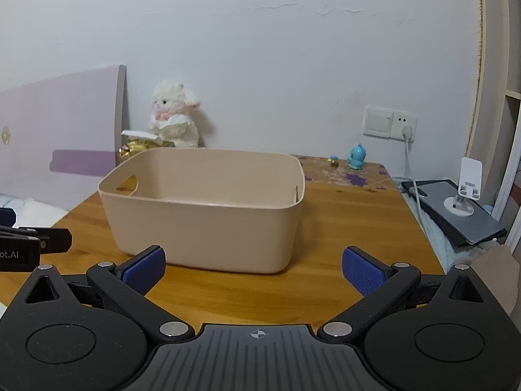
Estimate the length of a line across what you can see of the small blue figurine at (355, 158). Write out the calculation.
Real span ≈ 7.6 cm
Edges: (353, 169), (360, 143)
Span in the image = √((360 - 353)² + (169 - 143)²) = 27 px
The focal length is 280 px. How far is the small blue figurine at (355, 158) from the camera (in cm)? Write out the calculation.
Distance = focal length × real span / span in the image = 280 × 7.6 / 27 = 78.8 cm
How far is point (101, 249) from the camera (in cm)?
40.2
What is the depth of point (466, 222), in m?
0.566
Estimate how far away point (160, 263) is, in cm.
12.2
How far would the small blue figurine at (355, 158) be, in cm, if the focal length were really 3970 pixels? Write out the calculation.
Distance = focal length × real span / span in the image = 3970 × 7.6 / 27 = 1117.5 cm
